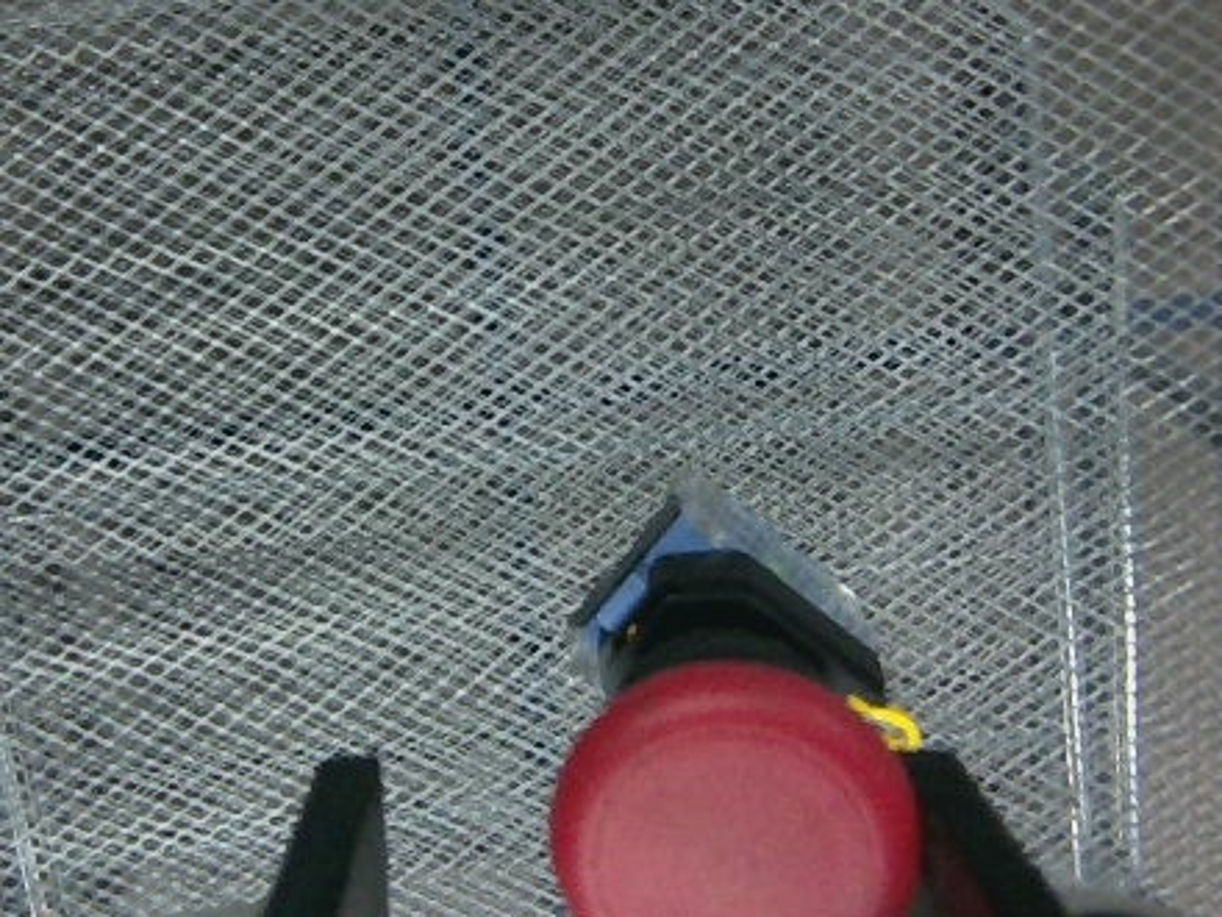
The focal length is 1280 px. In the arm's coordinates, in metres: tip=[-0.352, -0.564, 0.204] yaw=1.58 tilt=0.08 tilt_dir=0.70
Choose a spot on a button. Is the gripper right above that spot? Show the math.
Button: pixel (740, 851)
Where the gripper would land: (636, 827)
Offset right in the picture ≈ 0.008 m
Offset up in the picture ≈ 0.010 m
Picture right, in the arm's axes = (cos(yaw), sin(yaw)) = (cos(1.58), sin(1.58)) = (-0.009, 1.000)
Picture up, in the arm's axes = (-sin(yaw), cos(yaw)) = (-1.000, -0.009)
Move = offset right · picture right + offset up · picture up = 0.008 · (-0.009, 1.000) + 0.010 · (-1.000, -0.009) = (-0.010, 0.008) m
Target = tip + move = (-0.352, -0.564) + (-0.010, 0.008) = (-0.362, -0.556) m
Distance to move = √((-0.010)² + 0.008²) = 0.013 m
Lined up (within 0.02 m)? 0.013 < 0.02, so yes
